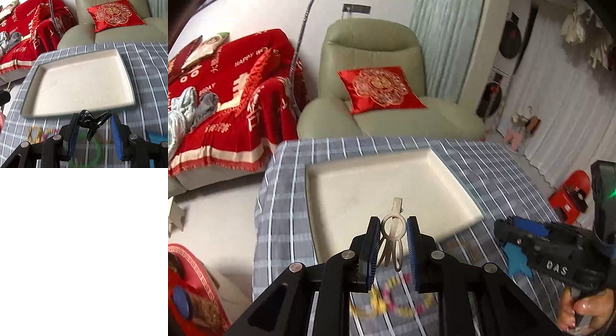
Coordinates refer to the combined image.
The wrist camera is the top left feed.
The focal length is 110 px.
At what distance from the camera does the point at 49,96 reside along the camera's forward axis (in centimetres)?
31.0

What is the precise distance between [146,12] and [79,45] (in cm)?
88.7

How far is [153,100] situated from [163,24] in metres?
0.790

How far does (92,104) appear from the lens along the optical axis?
256 millimetres

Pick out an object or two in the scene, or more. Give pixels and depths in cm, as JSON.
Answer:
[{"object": "cream tray", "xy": [79, 84], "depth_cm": 30.9}]

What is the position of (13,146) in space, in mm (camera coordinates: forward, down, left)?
(234, 177, 213)

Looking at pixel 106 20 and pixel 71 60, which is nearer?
pixel 71 60

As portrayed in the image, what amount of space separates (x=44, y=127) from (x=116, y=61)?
285 mm

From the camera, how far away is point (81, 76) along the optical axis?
1.078ft

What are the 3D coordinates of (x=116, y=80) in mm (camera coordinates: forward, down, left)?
(286, -11, -88)

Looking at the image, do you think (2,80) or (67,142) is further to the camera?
(2,80)

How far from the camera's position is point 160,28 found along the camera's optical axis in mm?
585

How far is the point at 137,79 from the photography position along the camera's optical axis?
0.888ft

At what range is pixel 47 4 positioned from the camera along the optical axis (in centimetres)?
109.4

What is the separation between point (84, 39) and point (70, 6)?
1019 millimetres

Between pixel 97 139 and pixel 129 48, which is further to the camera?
pixel 129 48

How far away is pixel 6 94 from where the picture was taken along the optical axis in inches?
5.55

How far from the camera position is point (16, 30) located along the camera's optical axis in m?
1.267
